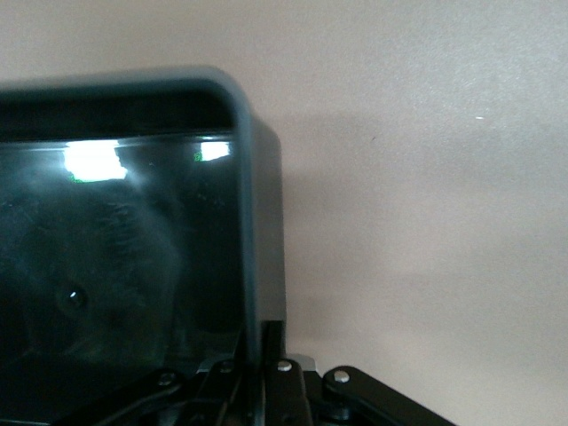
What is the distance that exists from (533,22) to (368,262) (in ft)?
0.508

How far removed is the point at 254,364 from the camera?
0.121m

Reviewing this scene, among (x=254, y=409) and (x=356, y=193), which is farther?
(x=356, y=193)

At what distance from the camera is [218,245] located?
8.27 inches

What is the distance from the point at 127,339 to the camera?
22.8 centimetres

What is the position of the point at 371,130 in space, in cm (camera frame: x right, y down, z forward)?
(4.9, -4.8, 19.9)

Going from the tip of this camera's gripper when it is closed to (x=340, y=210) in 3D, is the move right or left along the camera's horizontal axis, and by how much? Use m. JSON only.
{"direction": "right", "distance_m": 0.044}

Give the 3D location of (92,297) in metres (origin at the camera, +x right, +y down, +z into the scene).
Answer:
(-0.128, 0.055, 0.225)

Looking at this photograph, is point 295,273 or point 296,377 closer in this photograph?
point 296,377

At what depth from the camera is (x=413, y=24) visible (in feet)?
0.606

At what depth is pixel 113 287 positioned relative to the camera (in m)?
0.222

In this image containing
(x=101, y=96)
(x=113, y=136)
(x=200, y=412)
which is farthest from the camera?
(x=113, y=136)

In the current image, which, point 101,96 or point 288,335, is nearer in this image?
point 101,96

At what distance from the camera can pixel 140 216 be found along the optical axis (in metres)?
0.211

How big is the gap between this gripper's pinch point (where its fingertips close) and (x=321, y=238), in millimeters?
76

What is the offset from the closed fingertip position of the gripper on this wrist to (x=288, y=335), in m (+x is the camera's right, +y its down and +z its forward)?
(0.013, 0.022, 0.067)

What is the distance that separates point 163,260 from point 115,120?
0.095m

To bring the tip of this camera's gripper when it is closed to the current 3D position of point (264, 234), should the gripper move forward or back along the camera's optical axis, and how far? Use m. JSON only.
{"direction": "back", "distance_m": 0.030}

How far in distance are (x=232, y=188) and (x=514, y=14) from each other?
0.576ft

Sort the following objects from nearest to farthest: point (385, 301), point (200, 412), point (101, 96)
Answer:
point (200, 412) < point (101, 96) < point (385, 301)

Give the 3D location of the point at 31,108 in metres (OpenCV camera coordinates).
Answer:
(-0.093, -0.039, 0.124)

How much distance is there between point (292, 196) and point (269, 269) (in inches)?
3.09

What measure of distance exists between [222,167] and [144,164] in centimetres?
4.8

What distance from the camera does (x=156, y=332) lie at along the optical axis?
224 mm

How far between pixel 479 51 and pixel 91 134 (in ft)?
0.715

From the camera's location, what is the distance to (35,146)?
210 millimetres

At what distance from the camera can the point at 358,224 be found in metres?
0.211
